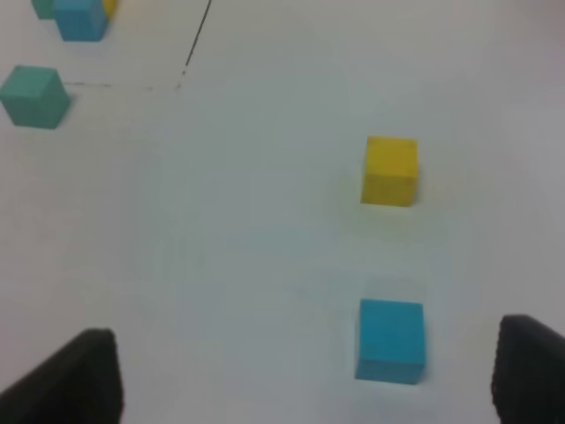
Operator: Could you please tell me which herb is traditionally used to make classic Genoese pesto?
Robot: Basil.
Operator: From the camera, how far is the teal-green cube seen at [33, 94]?
Robot: The depth is 18.3 inches.
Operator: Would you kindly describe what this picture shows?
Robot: It shows several coloured cubes spread over a pale, smooth surface, with the dark tips of a gripper at the lower left and right edges.
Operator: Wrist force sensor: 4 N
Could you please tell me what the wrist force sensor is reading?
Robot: The wrist force sensor is reading 4 N.
Operator: The teal-green cube seen at [33, 94] is how far from the yellow cube seen at [389, 170]?
Robot: The distance is about 12.2 inches.
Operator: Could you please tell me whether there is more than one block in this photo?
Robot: Yes, there is.
Operator: Need depth of the yellow cube seen at [389, 170] from the camera.
Robot: Roughly 16.1 inches from the viewpoint.
Operator: distance the point at [142, 336] and the blue cube seen at [389, 339]
Robot: Estimated: 6.5 inches.
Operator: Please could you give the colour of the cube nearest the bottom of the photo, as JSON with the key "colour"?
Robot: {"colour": "blue"}
